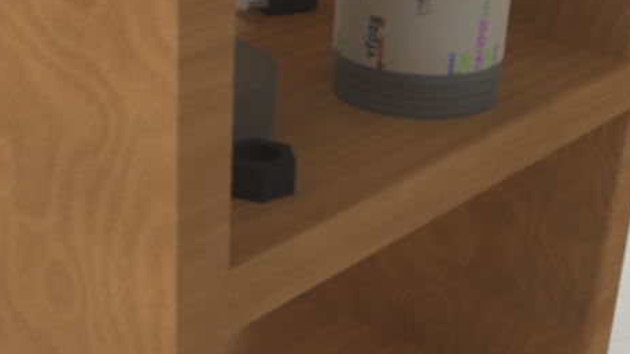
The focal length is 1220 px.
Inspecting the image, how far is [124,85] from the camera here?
0.263m

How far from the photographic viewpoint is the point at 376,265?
560 mm

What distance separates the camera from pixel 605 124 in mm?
469

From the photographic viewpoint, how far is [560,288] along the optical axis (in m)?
0.503

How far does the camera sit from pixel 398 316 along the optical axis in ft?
1.840

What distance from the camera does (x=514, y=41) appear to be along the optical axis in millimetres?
471
